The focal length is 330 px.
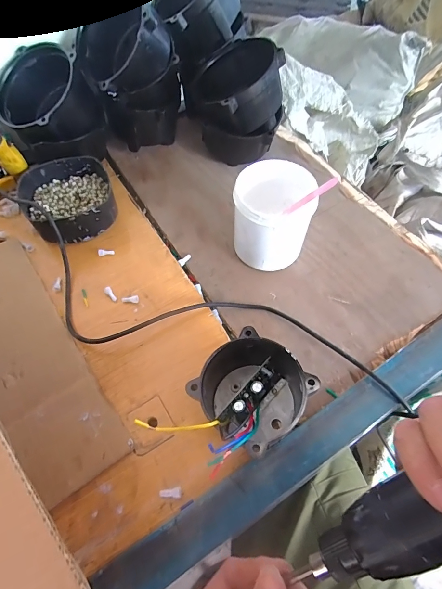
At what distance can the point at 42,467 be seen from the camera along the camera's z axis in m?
0.31

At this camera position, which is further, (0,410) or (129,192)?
(129,192)

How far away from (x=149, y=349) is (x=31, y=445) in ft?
0.48

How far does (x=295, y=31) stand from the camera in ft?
4.67

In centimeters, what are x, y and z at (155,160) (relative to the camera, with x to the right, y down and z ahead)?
(-11.2, -22.7, 55.9)

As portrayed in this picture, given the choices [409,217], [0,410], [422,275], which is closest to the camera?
[0,410]

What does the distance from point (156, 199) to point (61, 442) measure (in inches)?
13.95

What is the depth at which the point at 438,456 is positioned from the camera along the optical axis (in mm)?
145

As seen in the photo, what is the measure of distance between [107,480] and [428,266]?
0.47 metres

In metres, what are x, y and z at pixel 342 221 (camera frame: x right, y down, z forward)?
(0.181, -0.109, 0.490)

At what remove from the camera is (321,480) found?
1.550ft

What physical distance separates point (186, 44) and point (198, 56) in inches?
0.90

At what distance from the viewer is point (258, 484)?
307mm

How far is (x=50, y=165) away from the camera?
477 mm

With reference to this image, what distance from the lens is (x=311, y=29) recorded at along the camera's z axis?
1.40 meters

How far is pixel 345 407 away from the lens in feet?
1.14

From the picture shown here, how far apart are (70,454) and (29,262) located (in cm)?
26.3

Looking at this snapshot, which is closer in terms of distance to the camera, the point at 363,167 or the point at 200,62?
the point at 200,62

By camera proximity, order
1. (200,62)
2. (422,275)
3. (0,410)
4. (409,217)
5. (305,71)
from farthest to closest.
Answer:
(409,217) → (305,71) → (200,62) → (422,275) → (0,410)

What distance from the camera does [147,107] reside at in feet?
1.60

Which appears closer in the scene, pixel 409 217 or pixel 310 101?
pixel 310 101

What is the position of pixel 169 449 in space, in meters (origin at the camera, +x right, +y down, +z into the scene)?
(-0.051, 0.155, 0.328)

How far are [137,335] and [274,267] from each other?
0.19 metres
